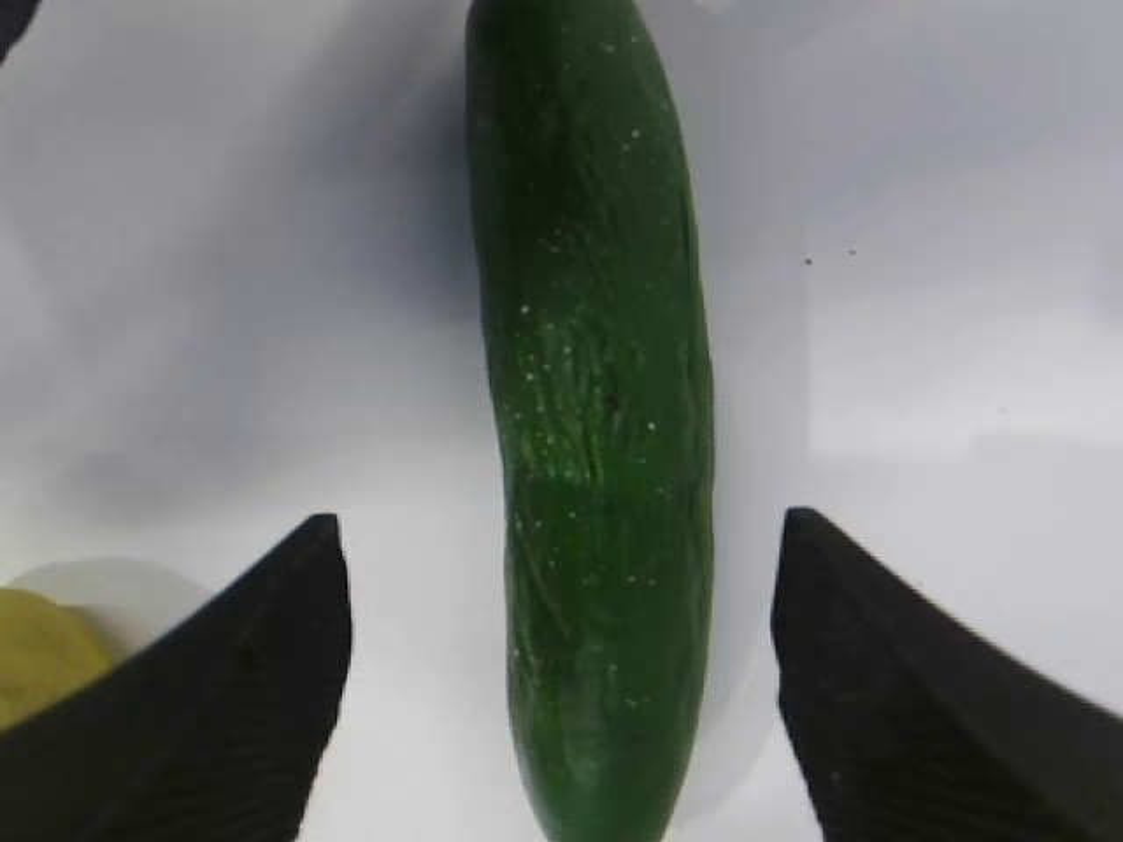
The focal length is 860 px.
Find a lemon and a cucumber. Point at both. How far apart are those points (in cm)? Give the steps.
Lemon: pixel (44, 655), depth ≈ 17.1 cm
Cucumber: pixel (595, 404), depth ≈ 15.4 cm
Gap in the image plane ≈ 11.9 cm
Depth gap = 17.1 - 15.4 = 1.7 cm
Straight-line distance = √(gap in the image plane² + depth gap²) = √(11.9² + 1.7²) = 12.0 cm
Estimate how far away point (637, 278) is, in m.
0.155
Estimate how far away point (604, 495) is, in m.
0.154
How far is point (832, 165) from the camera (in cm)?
19.5
